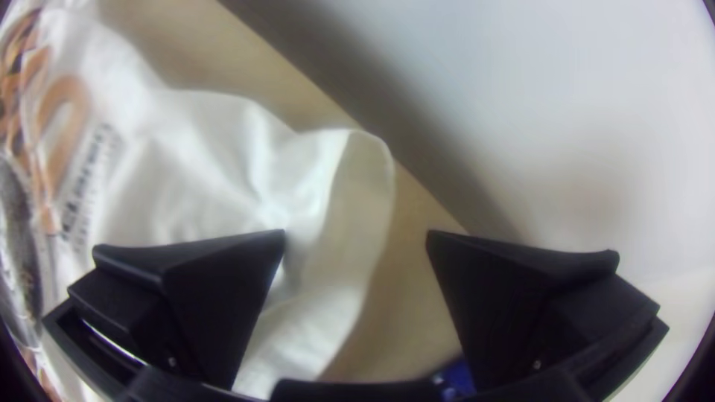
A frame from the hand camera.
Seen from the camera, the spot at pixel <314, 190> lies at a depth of 6 inches.
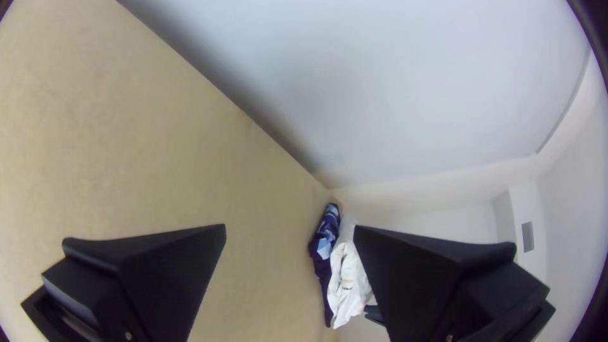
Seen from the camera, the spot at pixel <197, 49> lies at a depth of 16 inches.
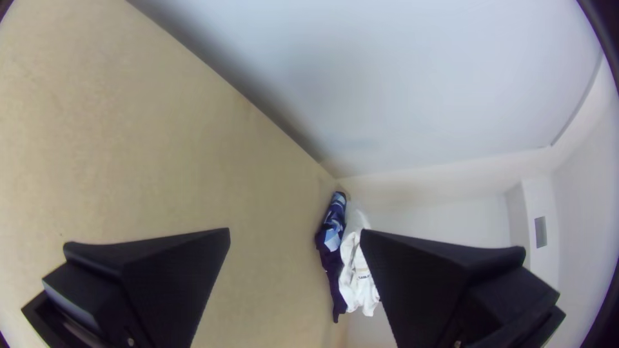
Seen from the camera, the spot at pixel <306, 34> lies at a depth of 15 inches.
